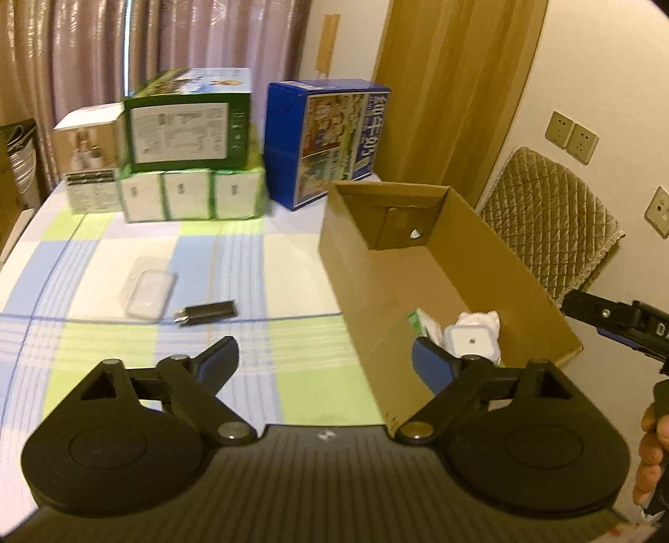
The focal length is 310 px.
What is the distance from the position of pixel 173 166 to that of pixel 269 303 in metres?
0.267

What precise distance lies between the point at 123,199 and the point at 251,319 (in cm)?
31.1

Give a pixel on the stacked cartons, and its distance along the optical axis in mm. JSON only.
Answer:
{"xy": [188, 121], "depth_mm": 396}

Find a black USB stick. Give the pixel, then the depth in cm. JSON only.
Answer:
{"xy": [207, 312], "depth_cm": 37.1}

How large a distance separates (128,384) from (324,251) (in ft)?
1.335

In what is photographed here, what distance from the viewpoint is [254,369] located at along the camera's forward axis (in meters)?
0.337

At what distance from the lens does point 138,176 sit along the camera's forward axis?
423mm

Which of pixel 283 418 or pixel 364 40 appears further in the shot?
pixel 364 40

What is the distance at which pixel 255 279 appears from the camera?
0.440 metres

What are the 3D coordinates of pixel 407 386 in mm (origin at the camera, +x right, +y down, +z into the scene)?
(73, 109, 258)

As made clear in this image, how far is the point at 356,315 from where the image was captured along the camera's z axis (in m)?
0.364

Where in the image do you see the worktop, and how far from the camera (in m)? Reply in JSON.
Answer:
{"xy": [100, 267], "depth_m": 0.392}

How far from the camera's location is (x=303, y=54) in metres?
1.167

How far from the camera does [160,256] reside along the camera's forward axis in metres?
0.436

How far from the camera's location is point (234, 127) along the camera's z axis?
0.424 metres

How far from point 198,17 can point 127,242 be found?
1168 millimetres

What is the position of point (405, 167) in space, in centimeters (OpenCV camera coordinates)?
(22.1, -27.2, 81.9)

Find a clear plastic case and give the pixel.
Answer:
(146, 288)

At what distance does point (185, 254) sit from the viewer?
0.449 metres

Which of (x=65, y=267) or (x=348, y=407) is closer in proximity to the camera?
(x=348, y=407)

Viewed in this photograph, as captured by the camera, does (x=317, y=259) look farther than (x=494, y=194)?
No
